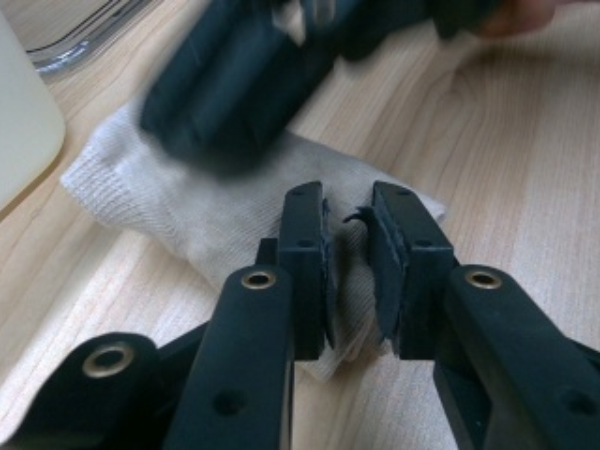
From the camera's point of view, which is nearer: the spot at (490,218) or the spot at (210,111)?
the spot at (210,111)
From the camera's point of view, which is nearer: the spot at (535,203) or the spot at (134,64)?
the spot at (535,203)
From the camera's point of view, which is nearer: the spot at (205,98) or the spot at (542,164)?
the spot at (205,98)
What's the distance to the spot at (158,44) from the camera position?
roughly 0.193 m
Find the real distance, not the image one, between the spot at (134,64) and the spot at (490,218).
roughly 0.164 m
